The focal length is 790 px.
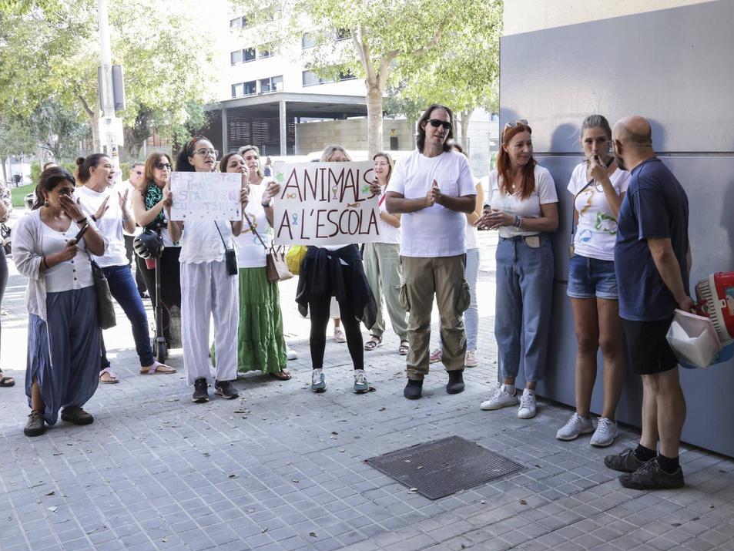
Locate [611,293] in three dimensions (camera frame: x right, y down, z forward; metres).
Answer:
(1.58, 0.11, 5.13)

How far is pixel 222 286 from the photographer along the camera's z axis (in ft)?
21.7

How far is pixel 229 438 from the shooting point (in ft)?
18.6

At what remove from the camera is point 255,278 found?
719cm

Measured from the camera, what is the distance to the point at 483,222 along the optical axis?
19.2 ft

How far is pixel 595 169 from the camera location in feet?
16.1

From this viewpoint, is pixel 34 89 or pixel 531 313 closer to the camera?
pixel 531 313

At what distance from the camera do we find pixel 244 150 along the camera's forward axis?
7.65 m

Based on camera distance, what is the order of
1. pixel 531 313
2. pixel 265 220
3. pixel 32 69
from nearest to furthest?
pixel 531 313 < pixel 265 220 < pixel 32 69

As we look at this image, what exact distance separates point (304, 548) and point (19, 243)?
10.4ft

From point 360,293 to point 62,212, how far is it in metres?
2.48

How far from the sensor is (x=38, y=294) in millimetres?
5748

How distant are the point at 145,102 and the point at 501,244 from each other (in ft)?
87.3

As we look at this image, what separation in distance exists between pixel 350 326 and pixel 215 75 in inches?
1060

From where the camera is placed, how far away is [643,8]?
5.28 meters

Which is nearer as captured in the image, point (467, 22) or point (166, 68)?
point (467, 22)

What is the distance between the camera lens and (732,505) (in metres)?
4.36

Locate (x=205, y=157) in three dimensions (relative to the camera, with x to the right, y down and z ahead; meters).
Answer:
(-1.37, -1.00, 6.72)

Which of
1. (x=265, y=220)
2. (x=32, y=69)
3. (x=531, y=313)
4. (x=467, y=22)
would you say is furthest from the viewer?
(x=32, y=69)

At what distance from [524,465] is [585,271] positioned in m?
1.33

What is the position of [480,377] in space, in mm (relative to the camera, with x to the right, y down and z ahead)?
(1030, 926, 7204)

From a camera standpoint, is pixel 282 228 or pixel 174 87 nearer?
pixel 282 228

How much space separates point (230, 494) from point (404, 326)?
389cm
